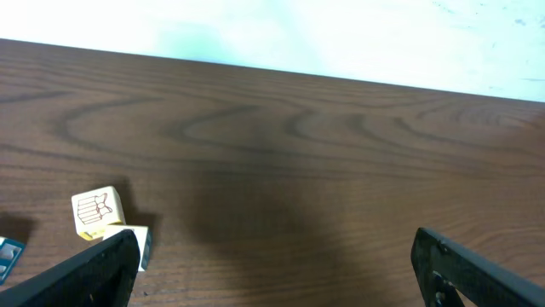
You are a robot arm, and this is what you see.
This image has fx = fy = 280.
the block at 97,208 horizontal offset from tool tip: Left 13.5cm.
the block at 97,208 forward distance from tips along the tool axis: 10.4cm.
